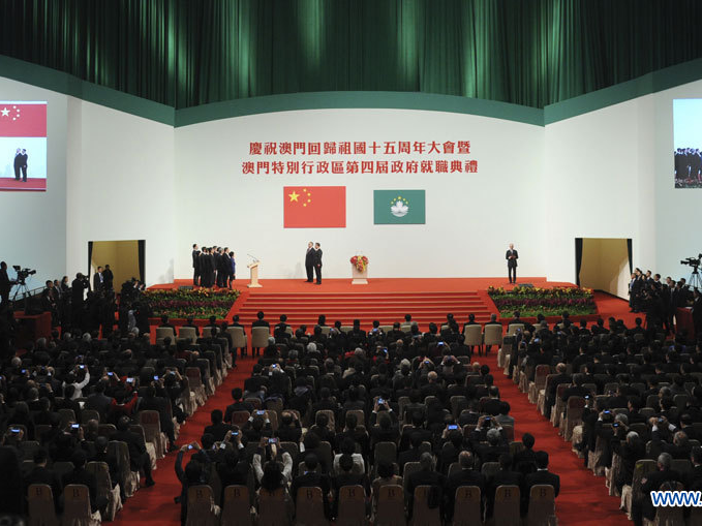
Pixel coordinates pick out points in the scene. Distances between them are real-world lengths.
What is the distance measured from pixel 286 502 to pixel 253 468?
542 millimetres

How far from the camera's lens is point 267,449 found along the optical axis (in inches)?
298

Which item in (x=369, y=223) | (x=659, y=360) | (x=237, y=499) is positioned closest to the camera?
(x=237, y=499)

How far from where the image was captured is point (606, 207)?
2144 centimetres

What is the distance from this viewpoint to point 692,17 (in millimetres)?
23063

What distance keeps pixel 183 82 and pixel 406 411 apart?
20112 millimetres

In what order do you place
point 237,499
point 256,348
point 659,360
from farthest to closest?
point 256,348
point 659,360
point 237,499

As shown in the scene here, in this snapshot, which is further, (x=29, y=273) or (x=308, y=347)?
(x=29, y=273)

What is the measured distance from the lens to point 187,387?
1152cm

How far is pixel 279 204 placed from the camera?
2381 cm

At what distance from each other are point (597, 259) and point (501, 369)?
1076 centimetres

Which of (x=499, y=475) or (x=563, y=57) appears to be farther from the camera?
(x=563, y=57)

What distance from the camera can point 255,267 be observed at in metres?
21.9

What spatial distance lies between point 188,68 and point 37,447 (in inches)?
821

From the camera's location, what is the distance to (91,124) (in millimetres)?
20057

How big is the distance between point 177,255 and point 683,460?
19.1 meters

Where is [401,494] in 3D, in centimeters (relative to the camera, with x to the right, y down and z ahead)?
(44, 201, 695)

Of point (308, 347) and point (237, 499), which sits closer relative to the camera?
point (237, 499)

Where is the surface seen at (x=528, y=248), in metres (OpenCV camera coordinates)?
(5.41, -0.44, 24.41)

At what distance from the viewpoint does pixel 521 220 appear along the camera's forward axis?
2428cm

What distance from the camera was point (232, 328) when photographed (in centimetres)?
1519

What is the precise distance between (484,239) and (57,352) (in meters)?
14.8

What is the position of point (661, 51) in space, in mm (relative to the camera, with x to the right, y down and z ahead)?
(9103, -6221, 23545)
